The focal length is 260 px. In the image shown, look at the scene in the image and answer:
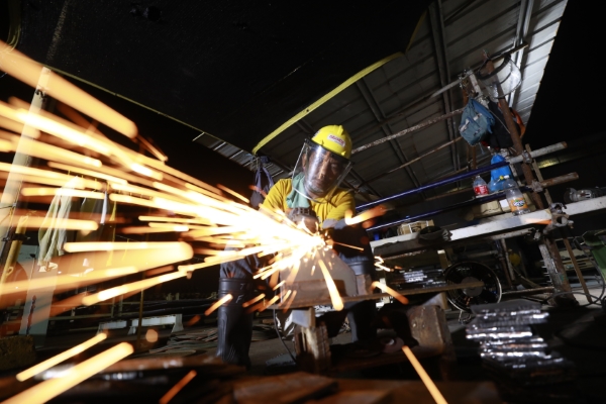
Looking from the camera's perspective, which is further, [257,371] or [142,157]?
[142,157]

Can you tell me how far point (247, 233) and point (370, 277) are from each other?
171 cm

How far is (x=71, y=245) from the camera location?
3.86 m

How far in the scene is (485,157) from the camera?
9.54 metres

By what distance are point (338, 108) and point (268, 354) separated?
178 inches

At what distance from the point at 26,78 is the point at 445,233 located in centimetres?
576

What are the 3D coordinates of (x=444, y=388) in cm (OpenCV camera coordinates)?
(71, 93, 129)

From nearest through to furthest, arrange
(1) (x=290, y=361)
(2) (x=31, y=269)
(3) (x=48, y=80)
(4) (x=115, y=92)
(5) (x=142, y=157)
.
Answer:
(1) (x=290, y=361)
(4) (x=115, y=92)
(3) (x=48, y=80)
(2) (x=31, y=269)
(5) (x=142, y=157)

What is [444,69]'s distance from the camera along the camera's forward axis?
18.3 feet

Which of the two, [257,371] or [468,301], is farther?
[468,301]

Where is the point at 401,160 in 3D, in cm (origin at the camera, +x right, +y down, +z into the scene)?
(313, -133, 816)

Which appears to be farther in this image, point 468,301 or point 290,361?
point 468,301

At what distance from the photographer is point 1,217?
10.0 feet

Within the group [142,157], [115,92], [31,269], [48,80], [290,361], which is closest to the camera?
[290,361]

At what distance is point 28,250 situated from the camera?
6.01 metres

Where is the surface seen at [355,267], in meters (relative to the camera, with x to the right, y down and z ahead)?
(0.48, 0.60, 2.36)

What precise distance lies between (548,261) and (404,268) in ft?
9.89

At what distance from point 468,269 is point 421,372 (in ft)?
8.89

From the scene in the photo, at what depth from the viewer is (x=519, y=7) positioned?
15.8 feet

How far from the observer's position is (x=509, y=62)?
17.2ft

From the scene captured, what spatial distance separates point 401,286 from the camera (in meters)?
2.21

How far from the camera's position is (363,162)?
726cm

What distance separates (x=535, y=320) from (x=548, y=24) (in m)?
7.08
